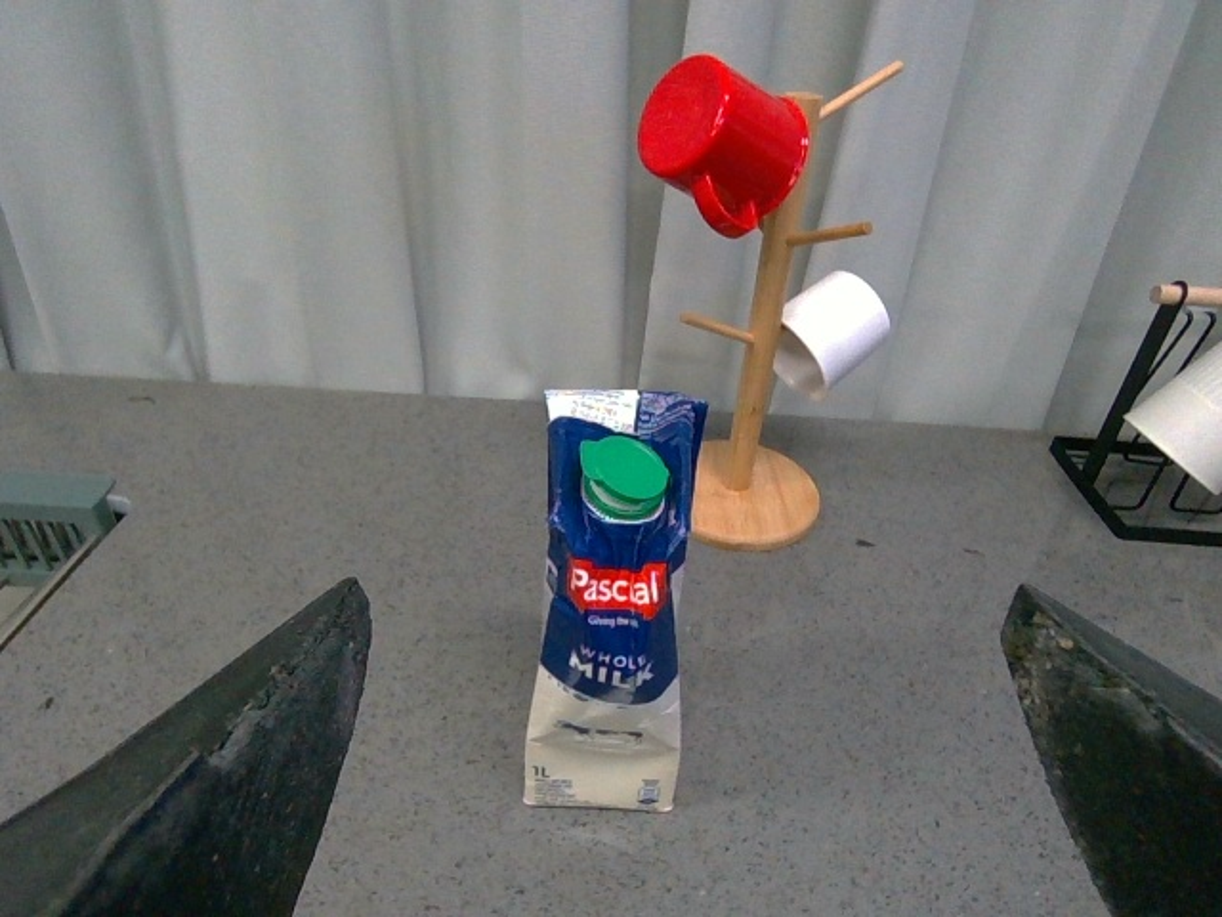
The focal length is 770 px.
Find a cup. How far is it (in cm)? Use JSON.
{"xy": [718, 138], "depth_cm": 38.8}
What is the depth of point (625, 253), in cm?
63.7
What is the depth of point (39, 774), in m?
0.38
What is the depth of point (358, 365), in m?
0.70
